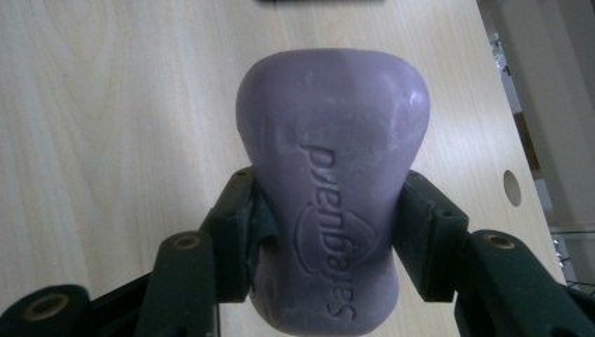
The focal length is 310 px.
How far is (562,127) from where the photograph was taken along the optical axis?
646 millimetres

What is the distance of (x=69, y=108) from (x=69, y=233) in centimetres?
5.9

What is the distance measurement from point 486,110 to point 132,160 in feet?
1.37

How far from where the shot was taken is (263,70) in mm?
69

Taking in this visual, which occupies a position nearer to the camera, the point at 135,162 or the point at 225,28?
the point at 135,162

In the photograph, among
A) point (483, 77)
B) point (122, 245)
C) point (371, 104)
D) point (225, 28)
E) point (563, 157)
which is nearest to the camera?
point (371, 104)

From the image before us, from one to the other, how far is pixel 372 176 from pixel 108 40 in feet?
0.53

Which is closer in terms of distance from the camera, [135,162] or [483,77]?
[135,162]

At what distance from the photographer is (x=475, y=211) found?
12.96 inches

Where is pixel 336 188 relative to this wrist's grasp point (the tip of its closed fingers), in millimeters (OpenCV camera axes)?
(1, -2, -39)

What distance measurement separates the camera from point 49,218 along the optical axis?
0.434 feet

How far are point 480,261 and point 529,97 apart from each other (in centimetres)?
79.8

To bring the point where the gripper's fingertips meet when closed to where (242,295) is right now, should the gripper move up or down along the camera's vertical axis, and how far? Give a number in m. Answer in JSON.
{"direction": "down", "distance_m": 0.024}

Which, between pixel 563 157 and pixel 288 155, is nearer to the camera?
pixel 288 155

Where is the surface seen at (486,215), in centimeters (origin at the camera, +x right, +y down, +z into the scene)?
(21.3, 5.3, 34.2)

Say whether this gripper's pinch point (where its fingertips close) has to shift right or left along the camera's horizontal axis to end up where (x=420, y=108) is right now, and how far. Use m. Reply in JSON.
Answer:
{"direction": "right", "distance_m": 0.019}

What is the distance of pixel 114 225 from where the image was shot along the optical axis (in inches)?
5.70

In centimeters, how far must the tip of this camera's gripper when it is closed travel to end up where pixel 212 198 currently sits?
8.4

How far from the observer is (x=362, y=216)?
0.08m

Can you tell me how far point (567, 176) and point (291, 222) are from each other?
821mm

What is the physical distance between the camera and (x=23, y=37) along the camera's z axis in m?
0.14

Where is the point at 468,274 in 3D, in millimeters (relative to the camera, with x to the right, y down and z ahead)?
(38, 24, 68)

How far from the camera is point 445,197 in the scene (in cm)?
7.8

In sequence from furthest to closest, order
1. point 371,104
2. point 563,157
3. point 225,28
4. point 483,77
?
point 563,157 → point 483,77 → point 225,28 → point 371,104

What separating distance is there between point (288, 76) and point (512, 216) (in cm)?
42.0

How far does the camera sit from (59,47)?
14.7 cm

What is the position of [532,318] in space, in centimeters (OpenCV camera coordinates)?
(3.7, 2.4, 4.8)
